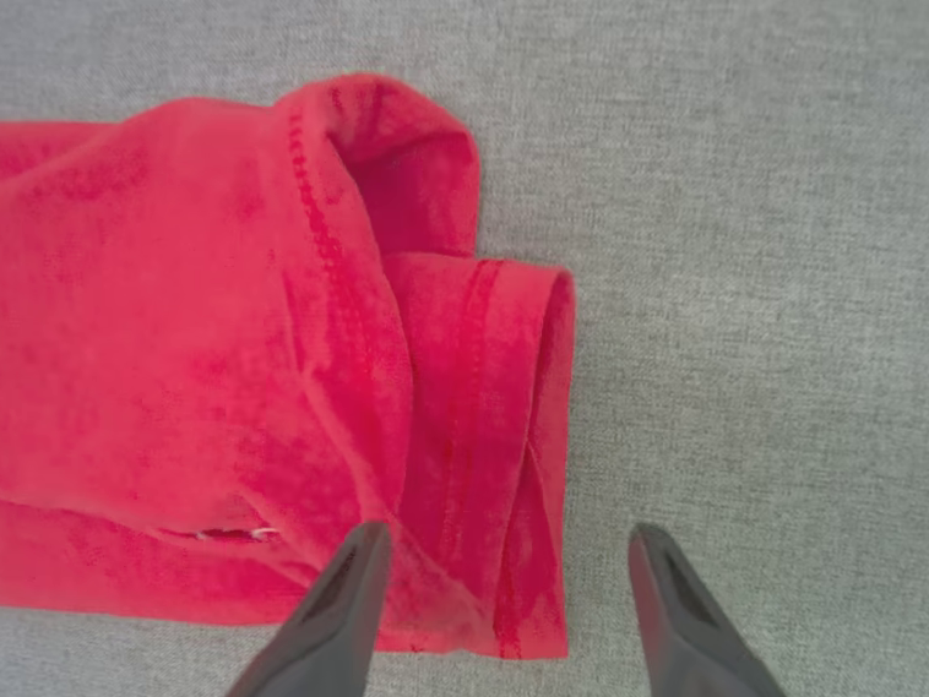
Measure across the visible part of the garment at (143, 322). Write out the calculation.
Physical span ~ 12.9 cm
Edge pixels: (137, 617), (148, 111)
Span in pixels = sqrt((148 - 137)**2 + (617 - 111)**2) = 506 px
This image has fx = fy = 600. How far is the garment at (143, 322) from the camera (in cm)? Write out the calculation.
Distance from the camera = focal length * physical span / span in pixels = 600 * 12.9 / 506 = 15.3 cm
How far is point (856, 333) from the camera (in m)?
0.136
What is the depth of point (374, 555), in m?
0.093
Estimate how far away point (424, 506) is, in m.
0.132
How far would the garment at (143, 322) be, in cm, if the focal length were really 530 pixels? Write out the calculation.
Distance from the camera = focal length * physical span / span in pixels = 530 * 12.9 / 506 = 13.5 cm
